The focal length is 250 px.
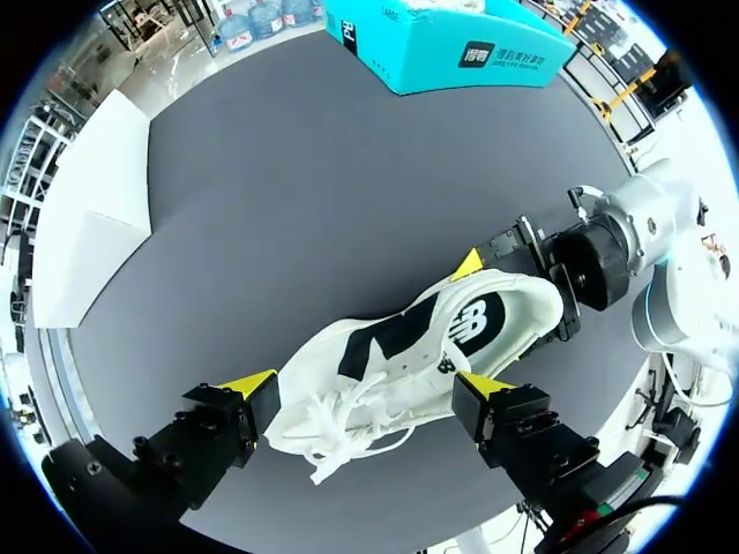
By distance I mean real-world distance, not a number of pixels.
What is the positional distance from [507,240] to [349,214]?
16.7cm

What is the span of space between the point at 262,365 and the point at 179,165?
32.1 cm

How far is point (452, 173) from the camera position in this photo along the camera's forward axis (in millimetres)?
266

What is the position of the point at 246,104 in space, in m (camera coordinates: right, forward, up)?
(-0.187, 0.268, 0.278)

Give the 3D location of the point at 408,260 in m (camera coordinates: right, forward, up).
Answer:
(0.043, 0.256, 0.024)

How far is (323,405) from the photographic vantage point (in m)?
0.180

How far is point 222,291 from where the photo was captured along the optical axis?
24.8 cm

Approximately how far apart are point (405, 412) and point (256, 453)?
219 millimetres

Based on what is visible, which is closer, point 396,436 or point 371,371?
point 371,371

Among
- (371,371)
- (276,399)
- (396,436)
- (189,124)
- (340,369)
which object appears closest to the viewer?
(276,399)

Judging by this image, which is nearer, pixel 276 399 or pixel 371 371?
pixel 276 399

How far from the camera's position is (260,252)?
9.96 inches

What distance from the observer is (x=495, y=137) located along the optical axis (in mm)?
274

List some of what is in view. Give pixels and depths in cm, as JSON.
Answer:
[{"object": "sneaker", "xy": [403, 359], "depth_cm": 15.8}]

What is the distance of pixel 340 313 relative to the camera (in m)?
0.251

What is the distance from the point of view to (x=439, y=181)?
0.868 ft

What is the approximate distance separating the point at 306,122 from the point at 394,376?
314 mm

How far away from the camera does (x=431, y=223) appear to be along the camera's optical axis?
260mm
